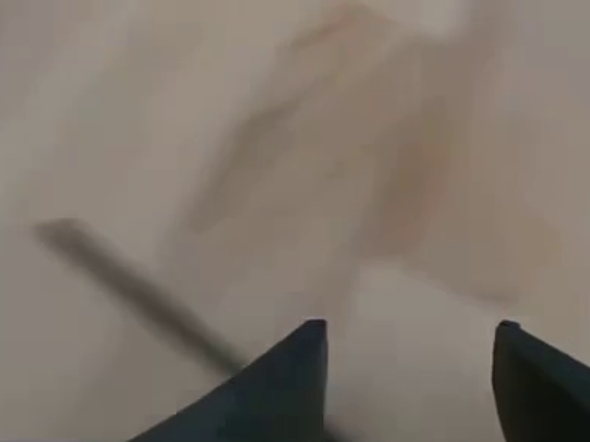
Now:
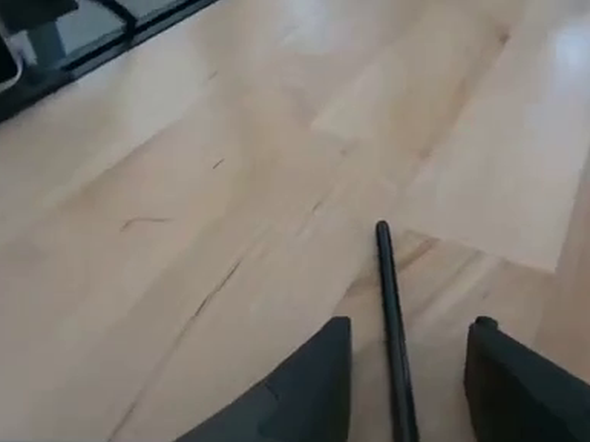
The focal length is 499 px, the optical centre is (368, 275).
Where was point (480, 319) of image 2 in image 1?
on the gripper
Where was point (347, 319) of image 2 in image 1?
on the gripper
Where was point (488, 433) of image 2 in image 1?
on the gripper
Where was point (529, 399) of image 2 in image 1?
on the gripper
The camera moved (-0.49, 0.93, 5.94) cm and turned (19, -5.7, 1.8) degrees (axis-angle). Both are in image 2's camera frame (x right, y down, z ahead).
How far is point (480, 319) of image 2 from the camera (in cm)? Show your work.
Same point in image 1: it moves with the camera, so can't triangulate
Depth ≈ 11.3 cm
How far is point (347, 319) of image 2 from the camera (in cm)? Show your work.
Same point in image 1: it moves with the camera, so can't triangulate
Depth ≈ 10.5 cm
